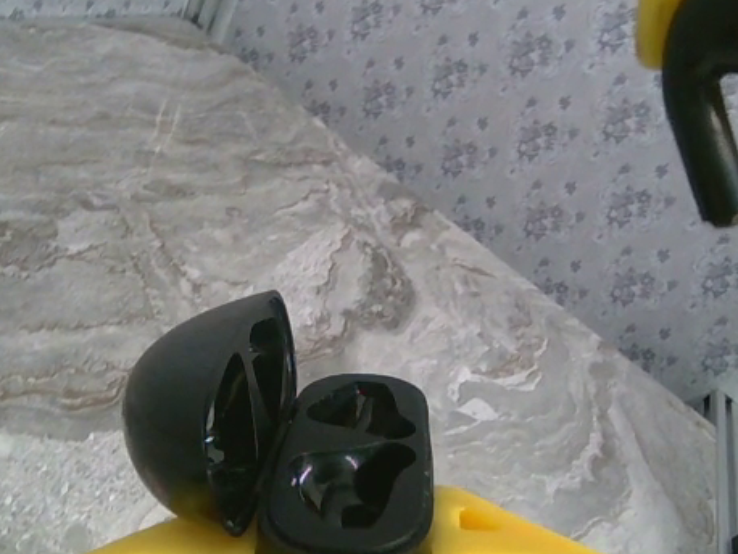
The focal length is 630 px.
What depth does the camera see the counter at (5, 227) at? 35.8 centimetres
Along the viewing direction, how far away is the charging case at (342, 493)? 7.7 centimetres
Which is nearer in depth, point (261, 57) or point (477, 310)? Point (477, 310)
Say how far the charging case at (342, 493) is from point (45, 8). 65.5 centimetres
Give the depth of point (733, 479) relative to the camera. 57.4 centimetres
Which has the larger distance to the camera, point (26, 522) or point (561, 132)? Point (561, 132)
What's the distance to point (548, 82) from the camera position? 67.1 centimetres
